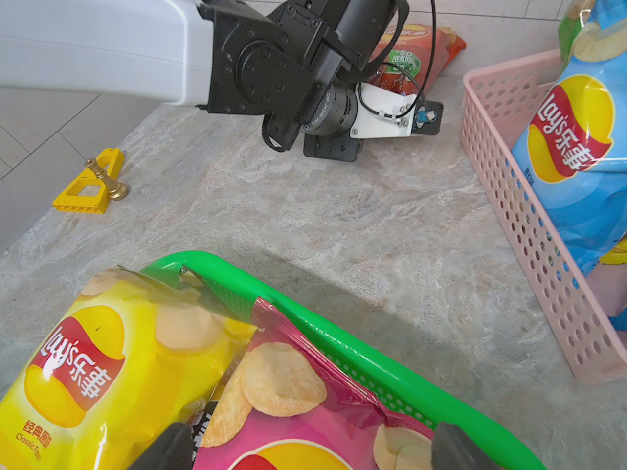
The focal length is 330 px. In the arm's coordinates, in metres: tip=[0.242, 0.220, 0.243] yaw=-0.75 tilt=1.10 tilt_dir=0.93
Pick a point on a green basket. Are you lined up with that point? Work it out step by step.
Green basket: pixel (409, 394)
Spot straight below the gripper: (352, 467)
Offset right in the image ≈ 0.037 m
Offset up in the image ≈ 0.041 m
Image right, in the arm's axes = (cos(yaw), sin(yaw)) = (cos(-0.75), sin(-0.75)) = (0.732, -0.682)
Image up, in the arm's axes = (-sin(yaw), cos(yaw)) = (0.682, 0.732)
Move = offset right × image right + offset up × image up = 0.037 × (0.732, -0.682) + 0.041 × (0.682, 0.732) = (0.055, 0.005) m
New position = tip + move = (0.242, 0.220) + (0.055, 0.005) = (0.297, 0.225) m
Length of the move = √(0.055² + 0.005²) = 0.055 m
Lined up (within 0.02 m)? 0.055 ≥ 0.02, so no
